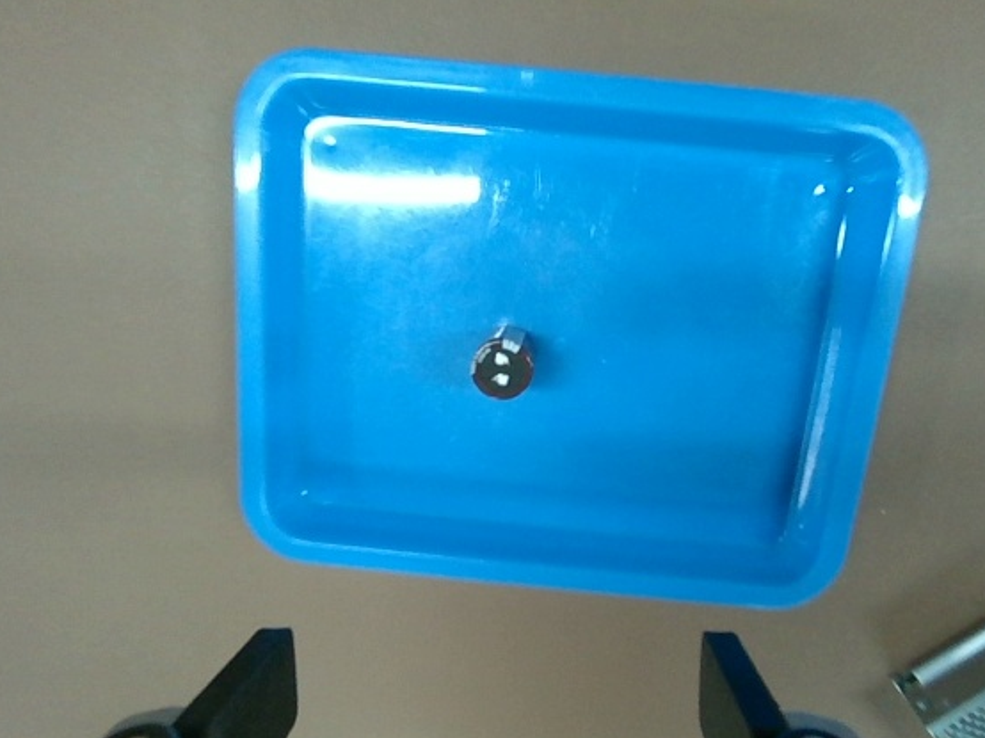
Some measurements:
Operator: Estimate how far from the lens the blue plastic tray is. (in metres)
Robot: 0.366
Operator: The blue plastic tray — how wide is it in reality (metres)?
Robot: 0.335
